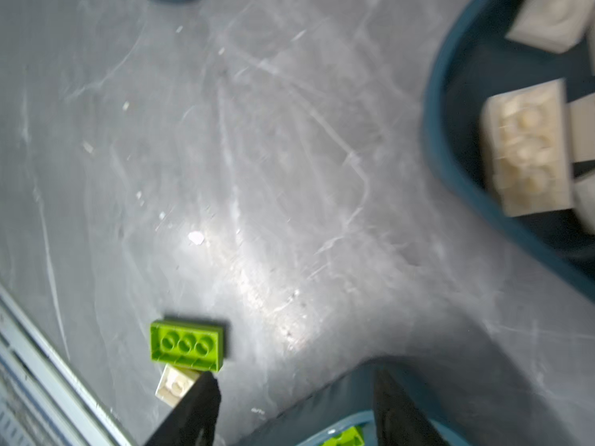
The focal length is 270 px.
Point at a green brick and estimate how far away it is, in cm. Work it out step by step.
Location: (185, 344)
Edges: (183, 366), (189, 323)
Span in pixels = sqrt((189 - 183)^2 + (366 - 323)^2) = 43 px
Real span ≈ 3.5 cm
Depth = focal length * real span / span in pixels = 270 * 3.5 / 43 = 22.0 cm
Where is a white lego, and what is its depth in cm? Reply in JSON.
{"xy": [523, 125], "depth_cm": 15.0}
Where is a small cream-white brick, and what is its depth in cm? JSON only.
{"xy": [550, 24], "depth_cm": 15.0}
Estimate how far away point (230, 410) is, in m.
0.235
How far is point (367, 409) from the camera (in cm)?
14.0
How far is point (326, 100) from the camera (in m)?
0.191
